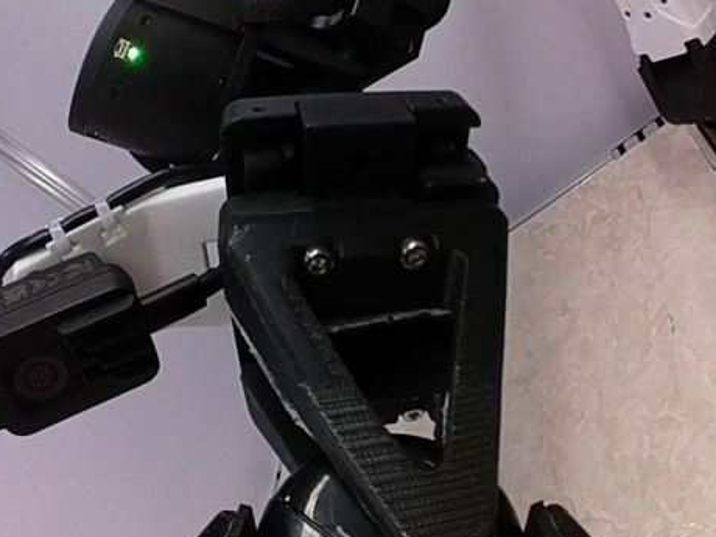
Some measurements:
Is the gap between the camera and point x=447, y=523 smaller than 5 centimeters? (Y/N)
N
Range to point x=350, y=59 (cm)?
21
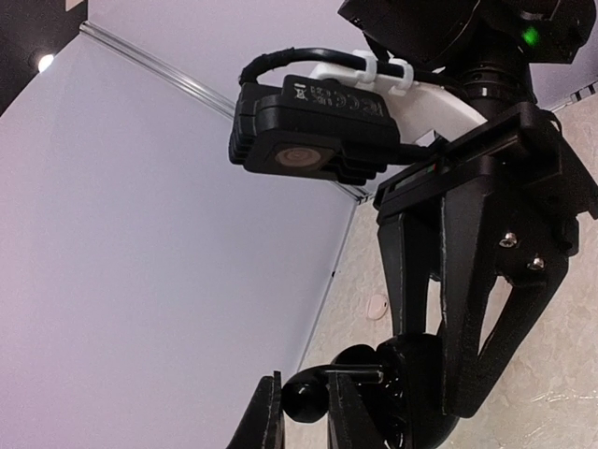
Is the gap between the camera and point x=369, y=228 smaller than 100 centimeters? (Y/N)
Y
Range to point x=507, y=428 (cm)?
26
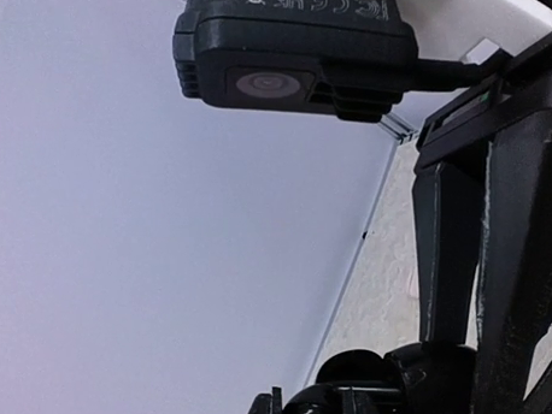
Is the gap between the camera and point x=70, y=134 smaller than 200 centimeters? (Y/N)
Y
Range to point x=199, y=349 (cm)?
68
